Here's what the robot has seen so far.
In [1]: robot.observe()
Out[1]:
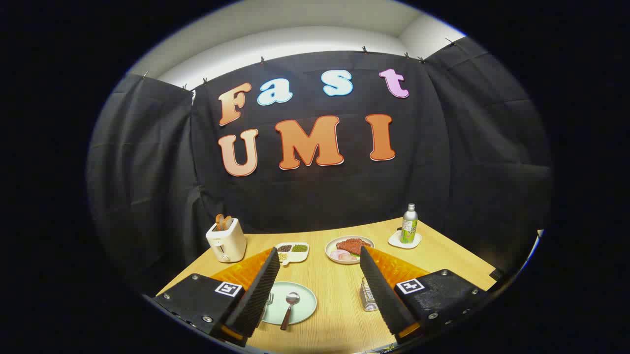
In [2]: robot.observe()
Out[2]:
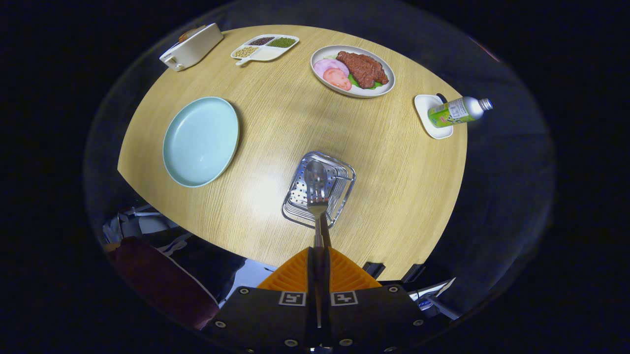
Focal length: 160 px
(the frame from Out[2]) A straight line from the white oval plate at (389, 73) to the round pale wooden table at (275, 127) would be 0.304m long.
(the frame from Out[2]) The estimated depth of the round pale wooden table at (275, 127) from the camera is 0.278m.
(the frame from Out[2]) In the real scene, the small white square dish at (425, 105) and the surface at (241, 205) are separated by 0.501m, point to point.
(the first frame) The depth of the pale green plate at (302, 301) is 0.330m.
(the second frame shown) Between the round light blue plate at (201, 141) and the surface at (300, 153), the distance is 0.213m.
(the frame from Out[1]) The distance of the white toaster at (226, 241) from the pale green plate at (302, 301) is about 0.387m.
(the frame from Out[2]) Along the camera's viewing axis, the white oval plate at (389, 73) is 0.264m out.
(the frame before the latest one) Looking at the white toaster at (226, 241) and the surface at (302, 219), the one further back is the surface at (302, 219).
